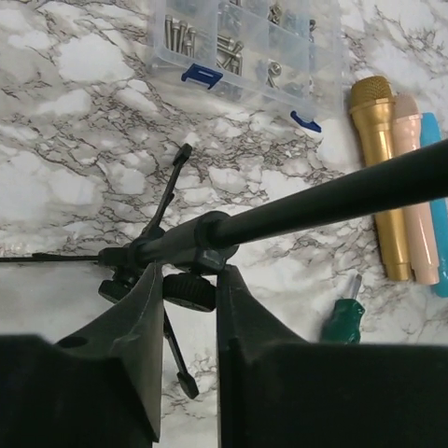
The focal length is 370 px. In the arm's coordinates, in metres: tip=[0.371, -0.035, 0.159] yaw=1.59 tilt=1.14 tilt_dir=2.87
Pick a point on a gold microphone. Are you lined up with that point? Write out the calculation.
Gold microphone: at (372, 102)
Going straight down, the gripper lands at: (196, 274)
Gap right in the picture ≈ 0.270 m
Gap up in the picture ≈ 0.199 m
Picture right, in the arm's axes = (cos(yaw), sin(yaw)) = (cos(1.59), sin(1.59)) = (-0.019, 1.000)
Picture up, in the arm's axes = (-sin(yaw), cos(yaw)) = (-1.000, -0.019)
Move = gap right × picture right + gap up × picture up = 0.270 × (-0.019, 1.000) + 0.199 × (-1.000, -0.019) = (-0.204, 0.266) m
Target = tip + move = (0.371, -0.035) + (-0.204, 0.266) = (0.167, 0.231) m
Distance to move = √((-0.204)² + 0.266²) = 0.335 m
Lined up (within 0.02 m)? 0.335 ≥ 0.02, so no
